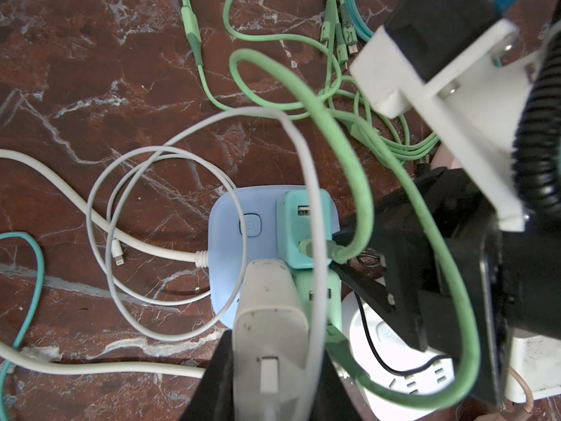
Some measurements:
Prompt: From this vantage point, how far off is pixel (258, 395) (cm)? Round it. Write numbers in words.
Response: Eight centimetres

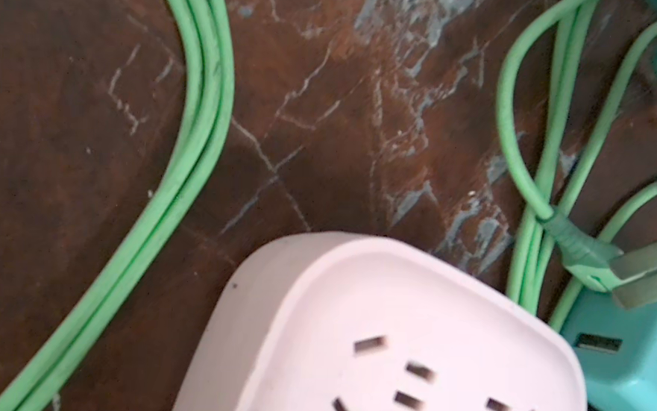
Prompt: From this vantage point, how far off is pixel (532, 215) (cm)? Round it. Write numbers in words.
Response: Seventeen centimetres

